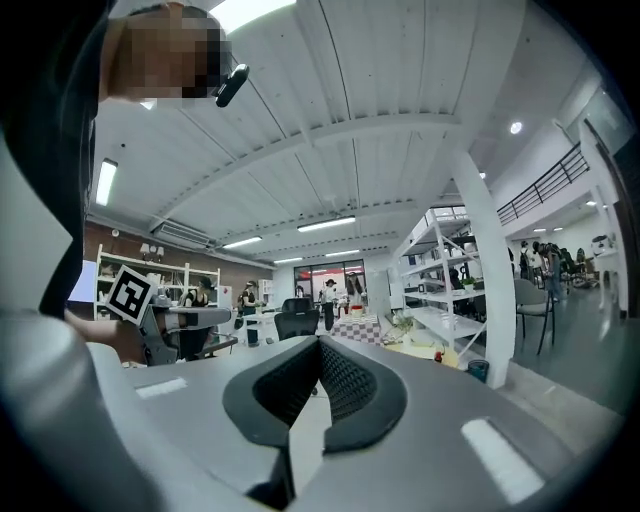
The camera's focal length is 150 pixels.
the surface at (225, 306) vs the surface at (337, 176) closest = The surface at (337, 176)
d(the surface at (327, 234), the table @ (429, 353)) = 13.0 feet
